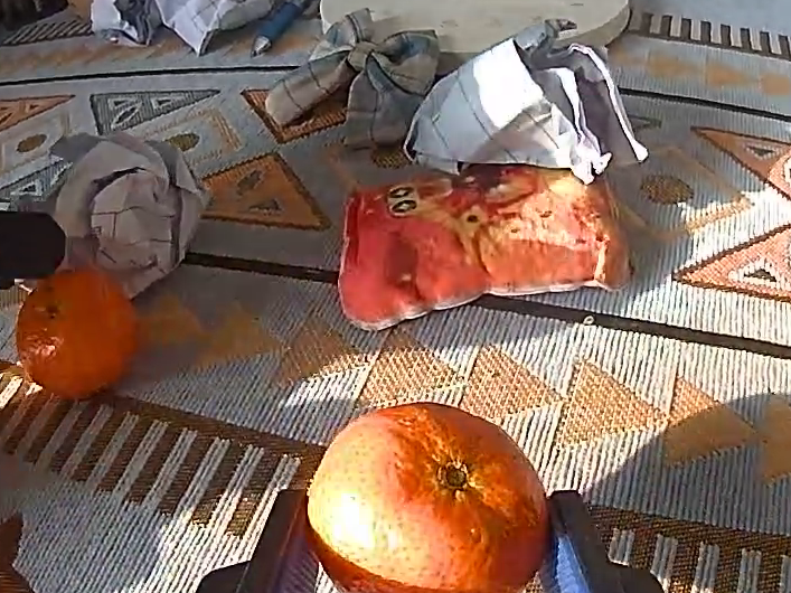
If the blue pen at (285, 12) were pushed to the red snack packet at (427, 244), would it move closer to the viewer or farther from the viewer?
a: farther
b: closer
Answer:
b
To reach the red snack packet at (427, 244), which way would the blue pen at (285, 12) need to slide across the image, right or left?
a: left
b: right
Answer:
b
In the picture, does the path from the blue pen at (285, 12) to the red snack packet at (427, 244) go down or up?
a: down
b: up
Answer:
a
